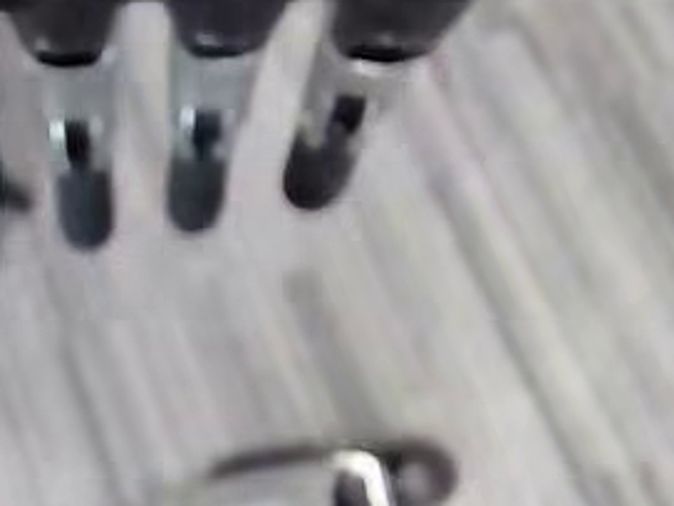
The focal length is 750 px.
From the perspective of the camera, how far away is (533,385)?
0.622m

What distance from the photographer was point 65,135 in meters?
0.145

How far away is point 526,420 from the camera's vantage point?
61.8 centimetres

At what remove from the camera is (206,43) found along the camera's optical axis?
12.0 cm

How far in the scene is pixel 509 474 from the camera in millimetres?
612

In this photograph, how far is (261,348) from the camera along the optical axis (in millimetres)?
630

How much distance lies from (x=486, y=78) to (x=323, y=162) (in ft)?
1.636

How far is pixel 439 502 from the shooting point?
0.610m

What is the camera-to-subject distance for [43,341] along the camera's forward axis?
0.645 metres

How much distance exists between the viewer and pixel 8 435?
63.5 cm

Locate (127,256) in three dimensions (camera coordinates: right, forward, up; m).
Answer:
(-0.182, 0.643, -0.002)

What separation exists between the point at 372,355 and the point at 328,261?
85mm

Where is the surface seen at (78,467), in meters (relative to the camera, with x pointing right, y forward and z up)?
(-0.227, 0.628, -0.192)

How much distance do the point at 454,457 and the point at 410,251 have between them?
0.165 meters

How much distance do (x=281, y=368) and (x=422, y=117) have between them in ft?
0.763

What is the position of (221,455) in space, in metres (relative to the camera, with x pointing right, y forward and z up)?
(-0.095, 0.619, -0.170)

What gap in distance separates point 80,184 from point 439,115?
0.516 m
